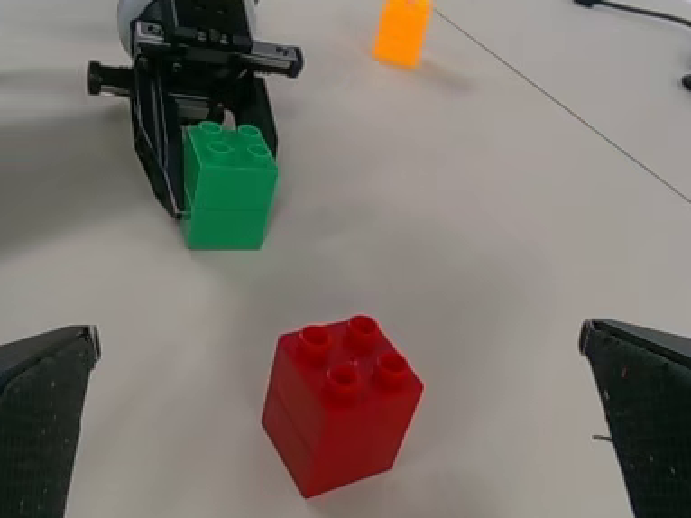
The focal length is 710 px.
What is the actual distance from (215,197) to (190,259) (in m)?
0.028

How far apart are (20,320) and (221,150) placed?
96 mm

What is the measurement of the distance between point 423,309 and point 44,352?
0.213 m

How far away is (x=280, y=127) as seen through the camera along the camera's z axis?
0.384 metres

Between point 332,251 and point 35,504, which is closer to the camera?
point 35,504

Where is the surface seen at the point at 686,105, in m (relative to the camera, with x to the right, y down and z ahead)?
(0.258, -0.116, 0.555)

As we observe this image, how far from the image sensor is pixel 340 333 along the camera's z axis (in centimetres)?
20.8

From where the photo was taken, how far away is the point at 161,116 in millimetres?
304

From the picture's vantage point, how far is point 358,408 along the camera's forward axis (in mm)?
187

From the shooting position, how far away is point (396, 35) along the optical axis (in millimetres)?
488

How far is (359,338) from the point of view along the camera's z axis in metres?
0.202

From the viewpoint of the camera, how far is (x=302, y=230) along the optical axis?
0.313 meters

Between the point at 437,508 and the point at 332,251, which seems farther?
the point at 332,251

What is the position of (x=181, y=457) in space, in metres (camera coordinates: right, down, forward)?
(-0.048, 0.058, 0.206)

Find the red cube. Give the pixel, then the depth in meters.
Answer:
[343,403], 0.187 meters

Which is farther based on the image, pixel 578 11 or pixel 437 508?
pixel 578 11

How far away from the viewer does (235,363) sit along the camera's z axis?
0.790ft
